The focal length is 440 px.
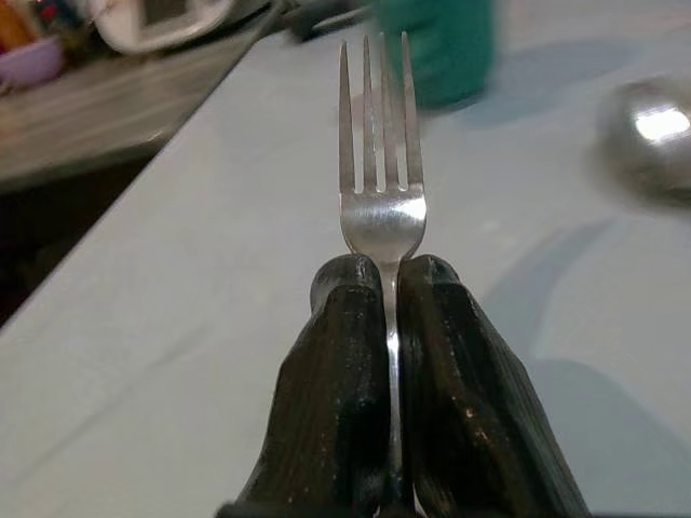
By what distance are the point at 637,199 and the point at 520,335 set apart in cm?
6.8

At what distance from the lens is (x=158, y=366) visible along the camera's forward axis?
6.19 inches

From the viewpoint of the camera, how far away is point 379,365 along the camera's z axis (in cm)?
6.4

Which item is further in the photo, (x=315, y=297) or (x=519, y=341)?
(x=519, y=341)

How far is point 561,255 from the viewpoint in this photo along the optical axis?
141 millimetres

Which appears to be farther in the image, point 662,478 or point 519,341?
point 519,341

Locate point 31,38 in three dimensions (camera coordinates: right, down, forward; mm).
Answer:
(-676, -464, 949)

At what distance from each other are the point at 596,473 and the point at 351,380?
2.66 inches

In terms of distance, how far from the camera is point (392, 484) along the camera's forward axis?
6.8cm

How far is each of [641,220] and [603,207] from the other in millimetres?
13

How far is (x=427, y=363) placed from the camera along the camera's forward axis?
6.5 centimetres

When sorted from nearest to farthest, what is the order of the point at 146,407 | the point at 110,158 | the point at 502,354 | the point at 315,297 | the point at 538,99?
1. the point at 502,354
2. the point at 315,297
3. the point at 146,407
4. the point at 538,99
5. the point at 110,158

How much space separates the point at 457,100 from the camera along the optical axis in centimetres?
24.7

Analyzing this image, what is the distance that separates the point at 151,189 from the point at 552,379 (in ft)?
0.897

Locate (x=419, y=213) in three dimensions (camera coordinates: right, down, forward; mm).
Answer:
(19, -11, 115)

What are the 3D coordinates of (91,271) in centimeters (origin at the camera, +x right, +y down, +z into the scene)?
(-13.4, 1.0, 23.0)

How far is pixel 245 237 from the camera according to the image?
208mm

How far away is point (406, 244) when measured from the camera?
0.111 meters

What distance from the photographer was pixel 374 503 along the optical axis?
6.3cm

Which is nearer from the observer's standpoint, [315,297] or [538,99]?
[315,297]

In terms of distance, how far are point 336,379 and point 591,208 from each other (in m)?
0.129

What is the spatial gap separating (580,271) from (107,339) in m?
0.177

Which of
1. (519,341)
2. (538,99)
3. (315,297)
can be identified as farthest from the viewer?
(538,99)
